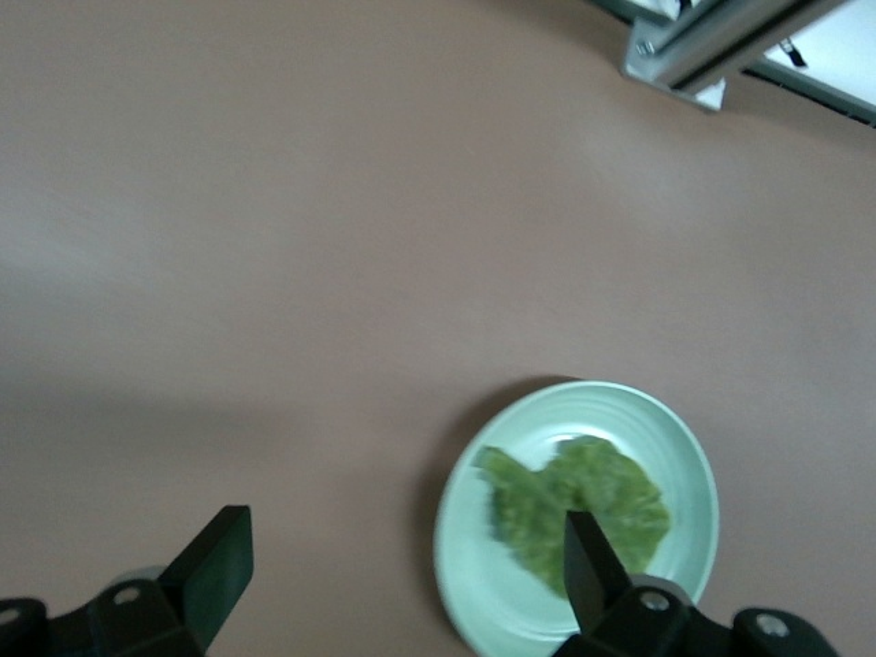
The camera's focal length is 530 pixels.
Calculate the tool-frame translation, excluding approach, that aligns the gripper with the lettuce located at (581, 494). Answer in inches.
Right: 4.0 inches, down: 2.3 inches

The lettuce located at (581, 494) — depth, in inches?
13.6 inches

